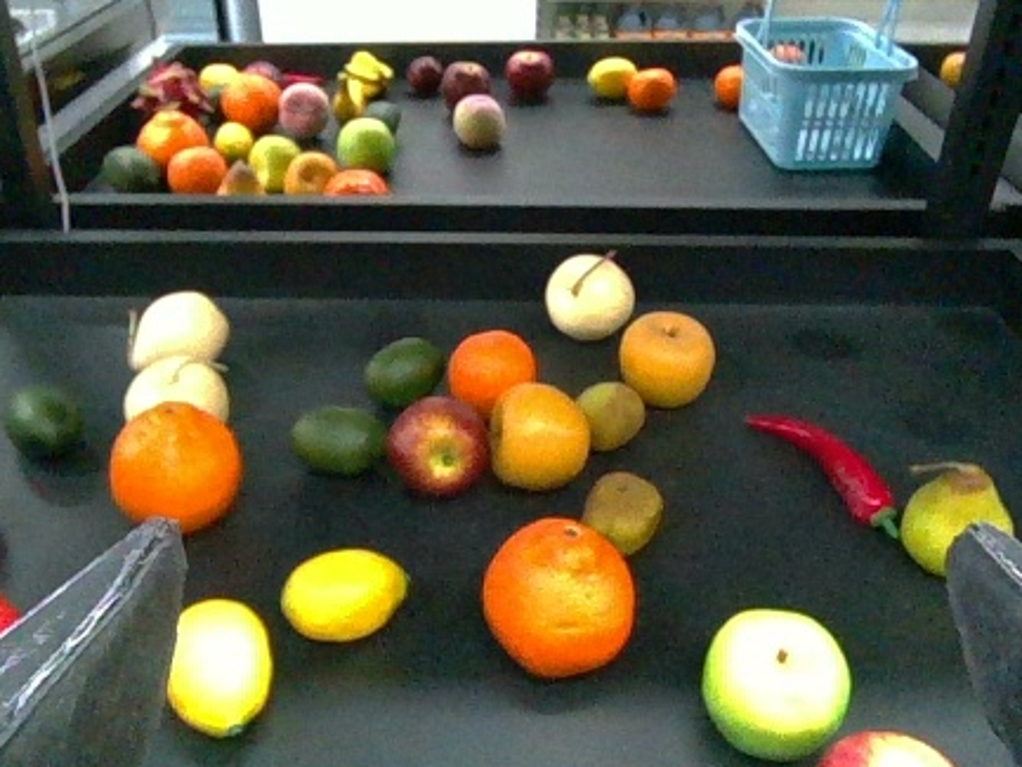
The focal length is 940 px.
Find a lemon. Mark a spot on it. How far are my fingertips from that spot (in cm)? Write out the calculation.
Where the fingertips would meet: at (554, 557), depth ≈ 10.0 cm
Lemon: at (343, 593), depth ≈ 61.8 cm
Forward = object depth - fingertip depth = 61.8 - 10.0 = 51.8 cm
Right of the fingertips ≈ -9.8 cm
Down from the fingertips ≈ 14.0 cm
Straight-line distance = √(forward² + right² + down²) = √(51.8² + (-9.8)² + 14.0²) = 54.5 cm
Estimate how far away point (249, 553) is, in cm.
70.9
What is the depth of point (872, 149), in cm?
145.8
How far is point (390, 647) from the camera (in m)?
0.63
